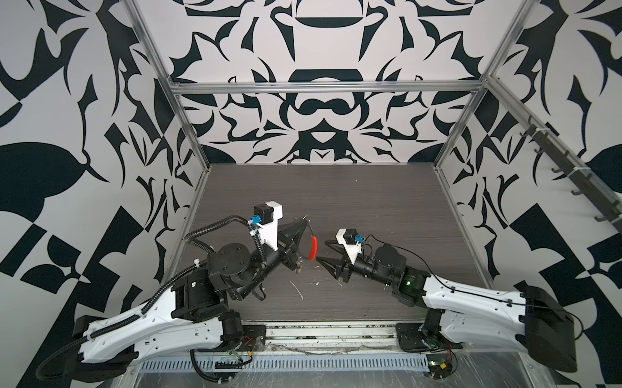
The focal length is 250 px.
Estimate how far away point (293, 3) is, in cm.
75.8
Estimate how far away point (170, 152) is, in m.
0.997
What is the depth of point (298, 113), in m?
1.065
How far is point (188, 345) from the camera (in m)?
0.586
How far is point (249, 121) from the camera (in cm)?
108.8
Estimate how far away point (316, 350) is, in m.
0.735
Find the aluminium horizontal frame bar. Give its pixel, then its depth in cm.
(349, 86), 93.2 cm
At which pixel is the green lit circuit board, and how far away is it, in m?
(440, 366), 0.710 m
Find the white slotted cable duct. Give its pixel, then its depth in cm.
(342, 361), 71.9 cm
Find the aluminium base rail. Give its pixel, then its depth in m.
(282, 335), 0.763 m
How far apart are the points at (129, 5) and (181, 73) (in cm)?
22.8
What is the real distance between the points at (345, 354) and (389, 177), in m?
0.804
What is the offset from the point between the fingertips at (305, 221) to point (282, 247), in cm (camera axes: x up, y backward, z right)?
-4.0, 9.0, -4.3
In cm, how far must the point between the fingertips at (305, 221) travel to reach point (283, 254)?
10.8
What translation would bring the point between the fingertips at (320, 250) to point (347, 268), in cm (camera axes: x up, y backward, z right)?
-2.5, 8.9, 6.4
